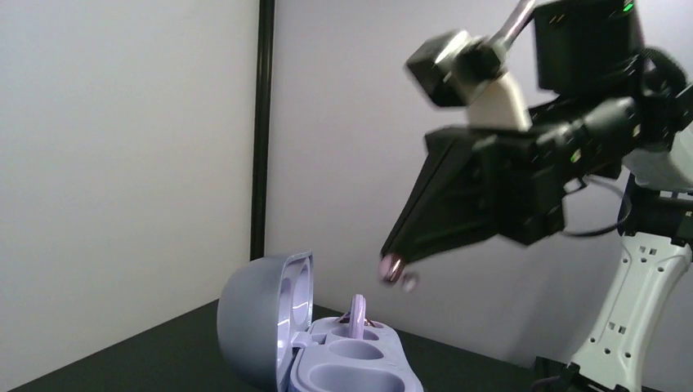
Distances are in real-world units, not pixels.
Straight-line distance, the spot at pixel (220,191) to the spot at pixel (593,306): 81.5 centimeters.
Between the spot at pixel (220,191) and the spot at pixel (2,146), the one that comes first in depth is the spot at pixel (2,146).
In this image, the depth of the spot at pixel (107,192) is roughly 62.6 centimeters.
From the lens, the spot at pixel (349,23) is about 80.7 centimeters away.
